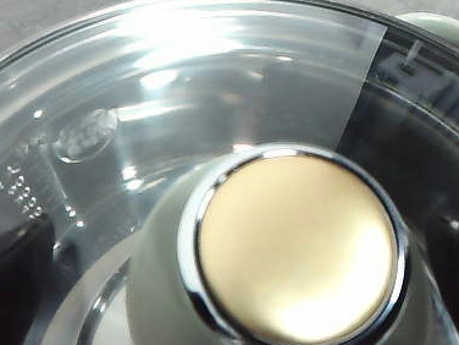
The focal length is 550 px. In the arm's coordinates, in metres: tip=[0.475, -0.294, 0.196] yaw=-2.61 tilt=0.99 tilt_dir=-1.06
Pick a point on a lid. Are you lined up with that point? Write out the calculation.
Lid: pixel (70, 133)
Going straight down, the gripper lands at: (240, 229)
Error right in the picture ≈ -0.061 m
Error up in the picture ≈ 0.059 m
Picture right, in the arm's axes = (cos(yaw), sin(yaw)) = (cos(-2.61), sin(-2.61)) = (-0.862, -0.507)
Picture up, in the arm's axes = (-sin(yaw), cos(yaw)) = (0.507, -0.862)
Move = error right × picture right + error up × picture up = -0.061 × (-0.862, -0.507) + 0.059 × (0.507, -0.862) = (0.082, -0.020) m
New position = tip + move = (0.475, -0.294) + (0.082, -0.020) = (0.557, -0.314) m
Distance to move = √(0.082² + (-0.020)²) = 0.084 m
Lined up (within 0.02 m)? 0.084 ≥ 0.02, so no
